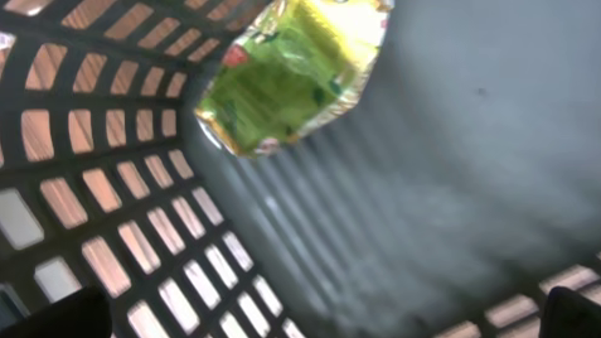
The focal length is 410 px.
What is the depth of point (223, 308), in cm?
23.2
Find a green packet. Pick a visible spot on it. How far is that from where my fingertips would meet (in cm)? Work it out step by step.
Where the fingertips would meet: pixel (315, 310), depth ≈ 9.5 cm
Green packet: pixel (287, 83), depth ≈ 23.5 cm
Forward = object depth - fingertip depth = 23.5 - 9.5 = 14.0 cm
Right of the fingertips ≈ -1.7 cm
Down from the fingertips ≈ -8.0 cm
Total distance = sqrt(forward^2 + right^2 + down^2) = sqrt(14.0^2 + (-1.7)^2 + (-8.0)^2) = 16.2 cm
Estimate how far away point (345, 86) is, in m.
0.23
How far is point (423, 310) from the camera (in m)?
0.28
